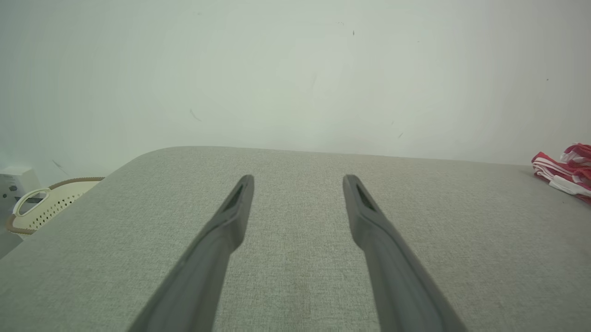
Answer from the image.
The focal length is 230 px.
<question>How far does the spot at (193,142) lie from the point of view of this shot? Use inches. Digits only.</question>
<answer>23.5</answer>
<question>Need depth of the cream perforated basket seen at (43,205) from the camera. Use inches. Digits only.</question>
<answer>22.6</answer>
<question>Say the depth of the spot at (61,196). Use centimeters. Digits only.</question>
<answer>60.3</answer>
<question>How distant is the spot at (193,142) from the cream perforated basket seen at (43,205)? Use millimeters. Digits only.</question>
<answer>451</answer>
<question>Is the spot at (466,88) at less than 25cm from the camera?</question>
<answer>No</answer>
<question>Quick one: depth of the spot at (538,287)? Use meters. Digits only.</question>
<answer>0.194</answer>
